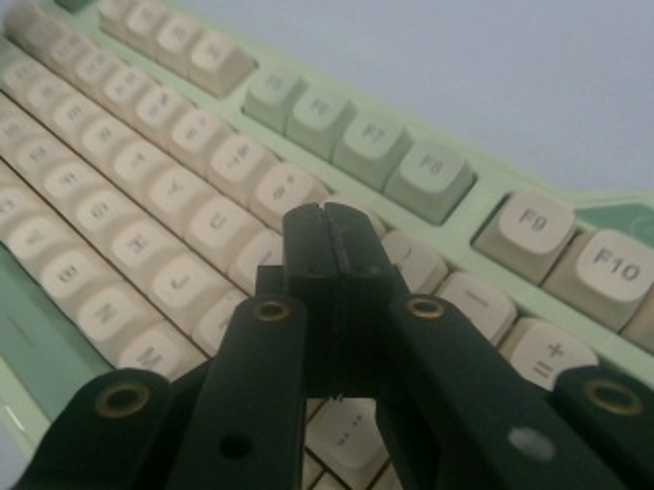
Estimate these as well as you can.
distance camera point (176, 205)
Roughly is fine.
13 centimeters
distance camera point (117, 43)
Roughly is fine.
17 centimeters
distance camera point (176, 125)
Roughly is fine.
14 centimeters
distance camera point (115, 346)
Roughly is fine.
11 centimeters
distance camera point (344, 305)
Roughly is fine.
8 centimeters
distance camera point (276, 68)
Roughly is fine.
14 centimeters
